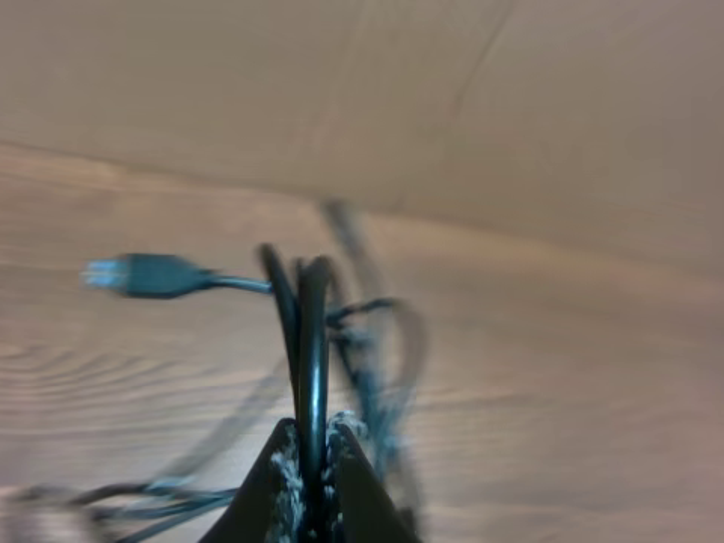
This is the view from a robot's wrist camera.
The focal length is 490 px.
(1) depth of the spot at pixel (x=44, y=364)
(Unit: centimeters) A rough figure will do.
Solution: 43 centimeters
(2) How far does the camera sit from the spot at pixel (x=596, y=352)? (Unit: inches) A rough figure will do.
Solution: 26 inches
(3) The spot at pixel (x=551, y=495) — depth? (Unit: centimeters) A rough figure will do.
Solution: 53 centimeters
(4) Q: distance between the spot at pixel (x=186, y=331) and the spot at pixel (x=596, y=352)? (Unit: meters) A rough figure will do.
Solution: 0.52 meters
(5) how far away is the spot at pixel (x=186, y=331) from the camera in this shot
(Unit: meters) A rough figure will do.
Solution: 0.49 meters
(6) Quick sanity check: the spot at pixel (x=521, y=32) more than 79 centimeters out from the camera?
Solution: No
